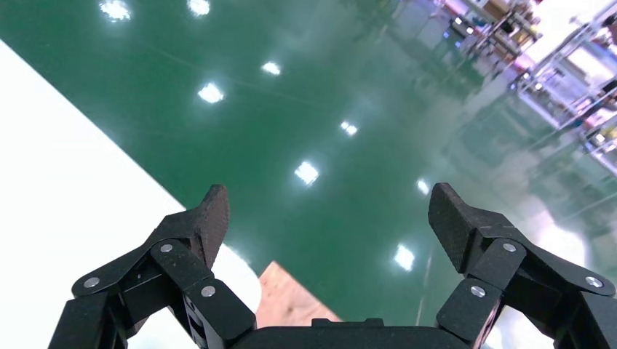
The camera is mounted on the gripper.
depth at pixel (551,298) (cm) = 9.2
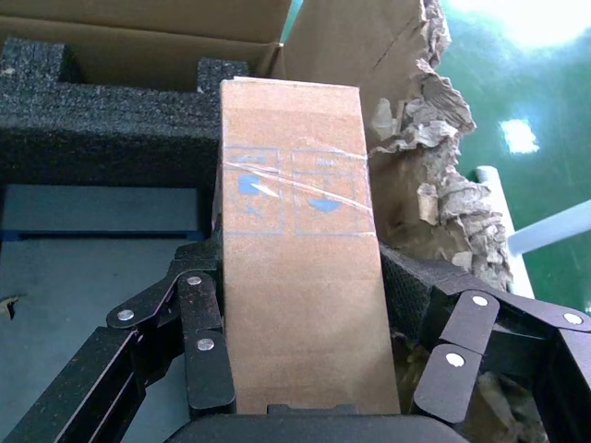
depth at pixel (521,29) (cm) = 174.7
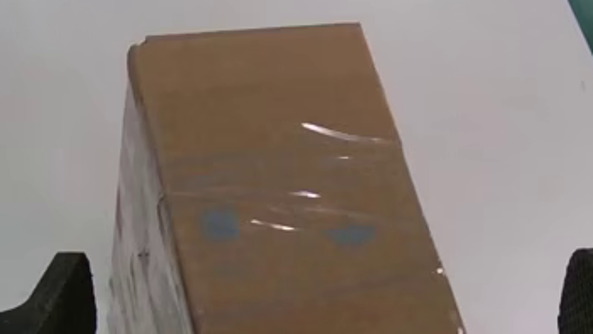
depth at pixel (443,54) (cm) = 43.8
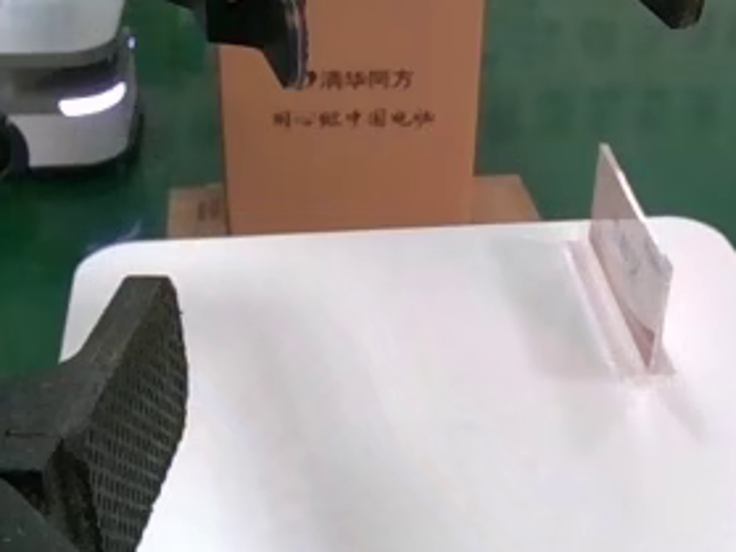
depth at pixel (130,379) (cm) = 13.2
